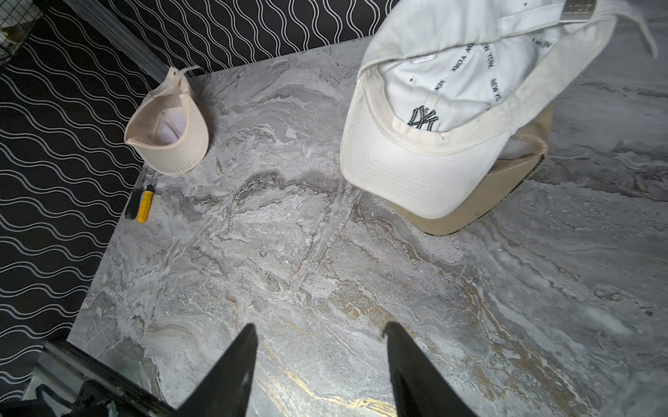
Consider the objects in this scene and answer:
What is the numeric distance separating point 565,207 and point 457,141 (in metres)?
0.16

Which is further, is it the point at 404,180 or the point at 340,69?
the point at 340,69

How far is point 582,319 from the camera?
0.25 meters

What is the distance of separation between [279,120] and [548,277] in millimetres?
498

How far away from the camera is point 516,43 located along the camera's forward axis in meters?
0.24

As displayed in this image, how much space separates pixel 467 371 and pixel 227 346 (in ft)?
1.12

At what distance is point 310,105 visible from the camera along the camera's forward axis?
1.621 ft

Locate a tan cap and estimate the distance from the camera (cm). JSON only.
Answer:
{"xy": [487, 195], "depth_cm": 25.2}

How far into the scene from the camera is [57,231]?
0.55 m

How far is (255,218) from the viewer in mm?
445

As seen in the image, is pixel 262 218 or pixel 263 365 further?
pixel 262 218

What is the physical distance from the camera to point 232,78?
634mm

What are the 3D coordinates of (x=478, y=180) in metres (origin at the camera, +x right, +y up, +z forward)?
(0.171, 0.024, 0.258)

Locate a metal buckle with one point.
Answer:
(578,9)

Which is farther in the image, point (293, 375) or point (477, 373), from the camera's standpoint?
point (293, 375)

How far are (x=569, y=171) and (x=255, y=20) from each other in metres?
0.64

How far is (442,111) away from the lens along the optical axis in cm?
27.7

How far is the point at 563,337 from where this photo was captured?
0.810ft

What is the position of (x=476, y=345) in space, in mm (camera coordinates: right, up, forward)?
(176, -153, 270)

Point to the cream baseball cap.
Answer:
(169, 144)
